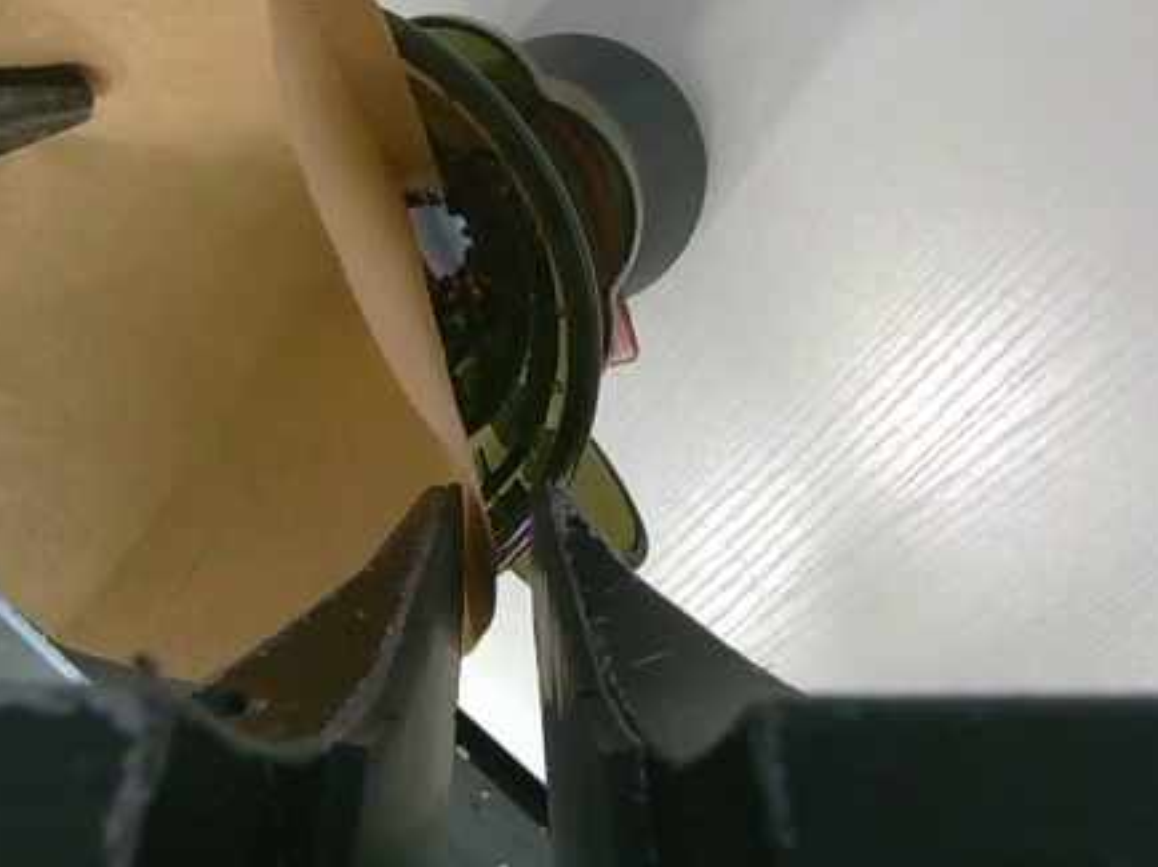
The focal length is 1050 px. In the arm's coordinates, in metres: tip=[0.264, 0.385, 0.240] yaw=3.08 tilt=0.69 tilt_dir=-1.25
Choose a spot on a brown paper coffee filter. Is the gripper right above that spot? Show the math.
Brown paper coffee filter: at (137, 350)
Spot straight below the gripper: (537, 455)
Offset right in the image ≈ -0.070 m
Offset up in the image ≈ 0.015 m
Image right, in the arm's axes = (cos(yaw), sin(yaw)) = (cos(3.08), sin(3.08)) = (-0.998, 0.062)
Image up, in the arm's axes = (-sin(yaw), cos(yaw)) = (-0.062, -0.998)
Move = offset right * image right + offset up * image up = -0.070 * (-0.998, 0.062) + 0.015 * (-0.062, -0.998) = (0.069, -0.019) m
Goal = tip + move = (0.264, 0.385) + (0.069, -0.019) = (0.333, 0.366) m
Length of the move = sqrt(0.069^2 + (-0.019)^2) = 0.072 m
Lined up (within 0.02 m)? 0.072 >= 0.02, so no
